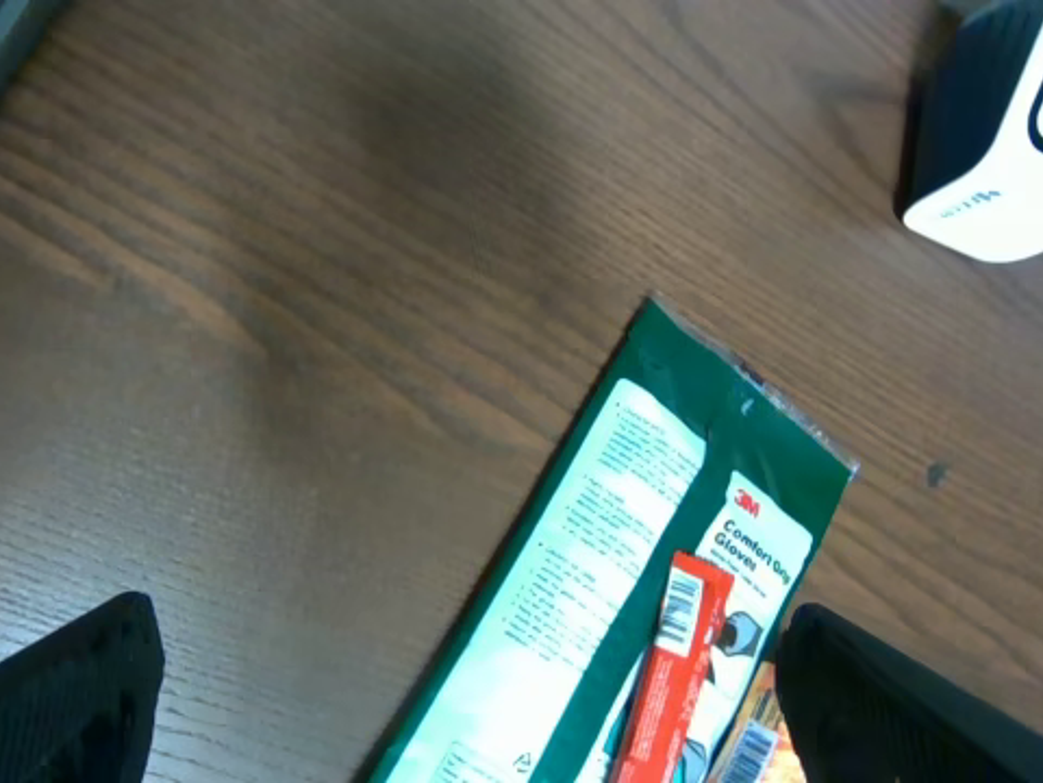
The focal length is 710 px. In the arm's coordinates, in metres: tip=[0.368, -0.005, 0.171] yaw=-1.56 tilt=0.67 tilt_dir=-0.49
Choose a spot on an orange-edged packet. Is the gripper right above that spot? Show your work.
Orange-edged packet: at (698, 579)
Spot straight below the gripper: (296, 537)
Error right in the picture ≈ 0.167 m
Error up in the picture ≈ -0.020 m
Picture right, in the arm's axes = (cos(yaw), sin(yaw)) = (cos(-1.56), sin(-1.56)) = (0.011, -1.000)
Picture up, in the arm's axes = (-sin(yaw), cos(yaw)) = (1.000, 0.011)
Move = error right * picture right + error up * picture up = 0.167 * (0.011, -1.000) + (-0.020) * (1.000, 0.011) = (-0.018, -0.167) m
New position = tip + move = (0.368, -0.005) + (-0.018, -0.167) = (0.350, -0.172) m
Length of the move = sqrt((-0.018)^2 + (-0.167)^2) = 0.168 m
Lined up (within 0.02 m)? 0.168 >= 0.02, so no
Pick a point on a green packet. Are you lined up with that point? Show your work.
Green packet: at (694, 468)
Spot straight below the gripper: (296, 537)
Error right in the picture ≈ 0.168 m
Error up in the picture ≈ 0.028 m
Picture right, in the arm's axes = (cos(yaw), sin(yaw)) = (cos(-1.56), sin(-1.56)) = (0.011, -1.000)
Picture up, in the arm's axes = (-sin(yaw), cos(yaw)) = (1.000, 0.011)
Move = error right * picture right + error up * picture up = 0.168 * (0.011, -1.000) + 0.028 * (1.000, 0.011) = (0.030, -0.168) m
New position = tip + move = (0.368, -0.005) + (0.030, -0.168) = (0.398, -0.173) m
Length of the move = sqrt(0.030^2 + (-0.168)^2) = 0.171 m
Lined up (within 0.02 m)? 0.171 >= 0.02, so no
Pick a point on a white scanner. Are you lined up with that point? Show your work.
White scanner: at (1041, 94)
Spot straight below the gripper: (296, 537)
Error right in the picture ≈ 0.327 m
Error up in the picture ≈ 0.205 m
Picture right, in the arm's axes = (cos(yaw), sin(yaw)) = (cos(-1.56), sin(-1.56)) = (0.011, -1.000)
Picture up, in the arm's axes = (-sin(yaw), cos(yaw)) = (1.000, 0.011)
Move = error right * picture right + error up * picture up = 0.327 * (0.011, -1.000) + 0.205 * (1.000, 0.011) = (0.209, -0.325) m
New position = tip + move = (0.368, -0.005) + (0.209, -0.325) = (0.577, -0.330) m
Length of the move = sqrt(0.209^2 + (-0.325)^2) = 0.386 m
Lined up (within 0.02 m)? 0.386 >= 0.02, so no
